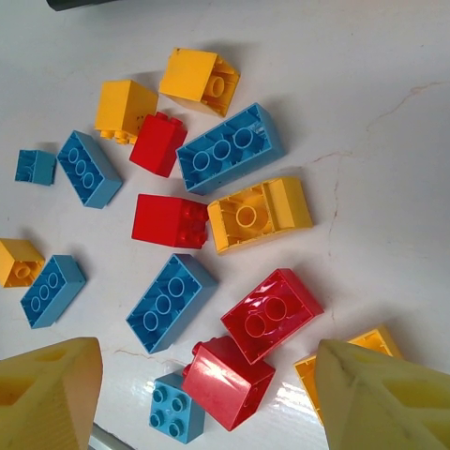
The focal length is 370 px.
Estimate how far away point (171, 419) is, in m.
0.237
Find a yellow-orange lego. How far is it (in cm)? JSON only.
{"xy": [16, 262], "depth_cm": 34.1}
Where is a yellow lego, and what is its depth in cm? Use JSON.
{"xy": [200, 80], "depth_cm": 23.3}
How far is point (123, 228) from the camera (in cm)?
30.3
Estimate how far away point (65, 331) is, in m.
0.332
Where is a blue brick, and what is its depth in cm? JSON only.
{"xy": [183, 286], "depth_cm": 23.6}
